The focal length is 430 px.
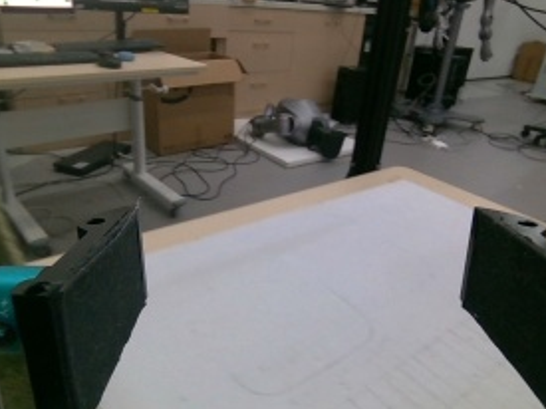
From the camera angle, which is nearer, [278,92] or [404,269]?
[404,269]

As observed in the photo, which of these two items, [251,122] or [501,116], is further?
[501,116]

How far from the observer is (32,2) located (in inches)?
57.29

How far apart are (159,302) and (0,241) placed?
0.486 ft

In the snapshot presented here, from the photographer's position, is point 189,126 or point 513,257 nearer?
point 513,257

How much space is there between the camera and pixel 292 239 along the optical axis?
0.528 metres

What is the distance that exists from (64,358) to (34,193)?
2.162m

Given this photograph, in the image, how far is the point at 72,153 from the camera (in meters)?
2.379

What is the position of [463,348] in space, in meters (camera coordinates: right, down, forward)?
(0.169, 0.128, 0.385)

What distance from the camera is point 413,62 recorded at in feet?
12.828

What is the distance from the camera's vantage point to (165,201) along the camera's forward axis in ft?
6.194

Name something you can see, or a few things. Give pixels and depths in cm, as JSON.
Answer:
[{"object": "white mat", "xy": [308, 350], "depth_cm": 36.7}]

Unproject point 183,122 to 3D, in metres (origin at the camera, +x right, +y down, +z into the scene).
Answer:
(-0.519, -0.476, 2.490)

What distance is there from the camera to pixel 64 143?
242.1 centimetres

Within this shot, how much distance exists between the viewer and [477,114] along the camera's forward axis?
402.9 centimetres

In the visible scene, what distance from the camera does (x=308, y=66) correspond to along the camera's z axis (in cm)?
330.7

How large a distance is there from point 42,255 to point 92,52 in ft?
2.550
